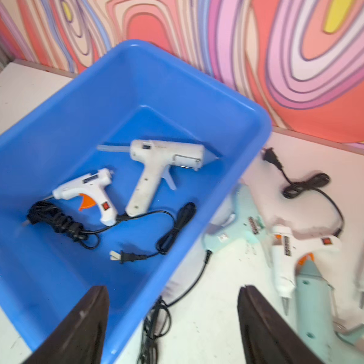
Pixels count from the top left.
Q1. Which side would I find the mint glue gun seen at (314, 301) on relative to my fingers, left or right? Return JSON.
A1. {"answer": "right"}

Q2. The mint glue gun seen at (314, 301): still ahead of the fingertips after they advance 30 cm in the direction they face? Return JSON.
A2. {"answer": false}

